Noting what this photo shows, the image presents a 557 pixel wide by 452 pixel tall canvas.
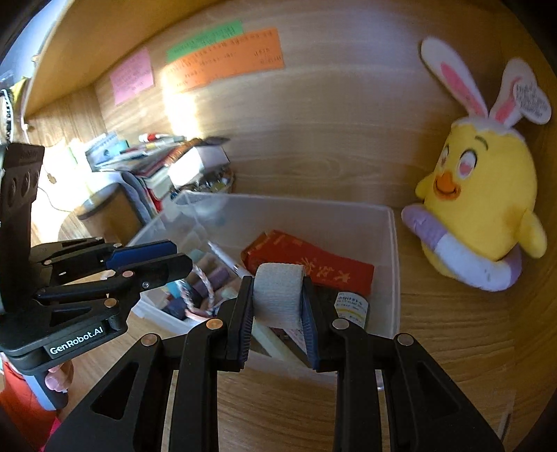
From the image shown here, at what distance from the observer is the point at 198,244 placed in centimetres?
29.4

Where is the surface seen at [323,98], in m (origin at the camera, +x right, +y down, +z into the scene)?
(0.065, -0.172, 0.237)

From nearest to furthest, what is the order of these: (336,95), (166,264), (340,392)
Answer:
(340,392)
(166,264)
(336,95)

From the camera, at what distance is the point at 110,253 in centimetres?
13.3

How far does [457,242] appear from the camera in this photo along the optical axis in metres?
0.13

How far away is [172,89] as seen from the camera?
0.28 metres

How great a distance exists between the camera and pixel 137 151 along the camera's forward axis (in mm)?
293

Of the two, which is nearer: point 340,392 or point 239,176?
point 340,392

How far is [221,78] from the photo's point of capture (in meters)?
0.25

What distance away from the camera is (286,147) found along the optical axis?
0.986ft

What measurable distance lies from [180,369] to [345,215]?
194 mm

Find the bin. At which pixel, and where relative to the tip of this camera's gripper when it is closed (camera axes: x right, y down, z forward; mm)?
(393, 264), offset (86, -12, 9)

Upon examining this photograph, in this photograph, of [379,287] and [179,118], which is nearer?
[379,287]

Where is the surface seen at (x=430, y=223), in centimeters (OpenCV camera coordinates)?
(14.1, -0.7, 15.8)

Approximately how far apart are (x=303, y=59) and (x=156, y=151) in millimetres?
248

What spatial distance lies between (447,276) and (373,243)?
10.9 centimetres

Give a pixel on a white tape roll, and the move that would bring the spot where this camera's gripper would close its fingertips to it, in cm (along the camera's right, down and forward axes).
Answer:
[276,296], offset (0.0, -0.4, -2.6)

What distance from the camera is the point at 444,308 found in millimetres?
162

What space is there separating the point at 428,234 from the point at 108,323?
0.23 m

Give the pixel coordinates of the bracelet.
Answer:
[203,290]
